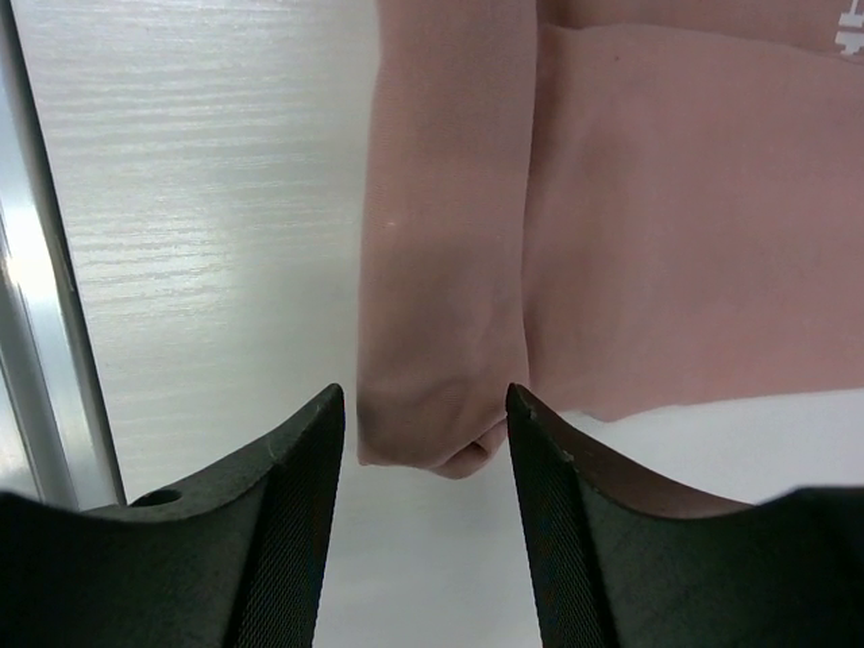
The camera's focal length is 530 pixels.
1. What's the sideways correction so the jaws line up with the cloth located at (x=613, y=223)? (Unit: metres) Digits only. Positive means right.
0.063
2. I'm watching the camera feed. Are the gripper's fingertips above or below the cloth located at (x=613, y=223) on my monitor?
below
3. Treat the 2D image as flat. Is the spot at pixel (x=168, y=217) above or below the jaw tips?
above
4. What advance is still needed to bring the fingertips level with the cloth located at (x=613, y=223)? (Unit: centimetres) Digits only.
5.7
